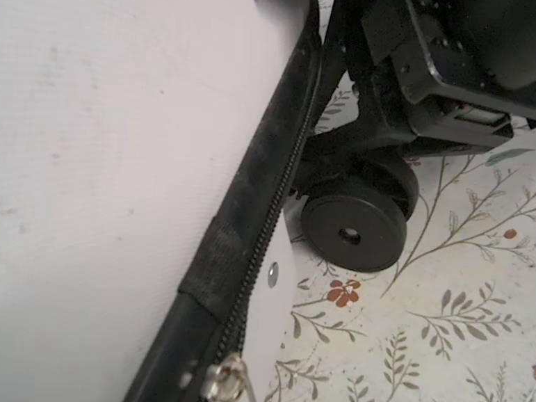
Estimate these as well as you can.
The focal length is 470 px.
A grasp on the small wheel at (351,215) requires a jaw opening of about 56 millimeters.
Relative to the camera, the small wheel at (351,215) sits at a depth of 240 millimeters.
